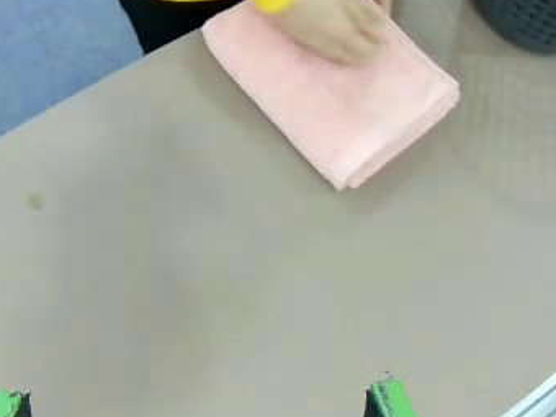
What's the range from the camera to the point at (197, 115)?
Around 705 mm.
Where along the depth axis is the point at (403, 314), counting from the camera?
Around 655 mm.
Give the depth of the towel at (339, 90) relative to the camera.
Around 664 mm.
Give me the range from the camera to the point at (370, 264).
Around 669 mm.
Camera-to-point at (532, 170) range?
Around 717 mm.
depth of the point at (448, 156)
Around 713 mm.
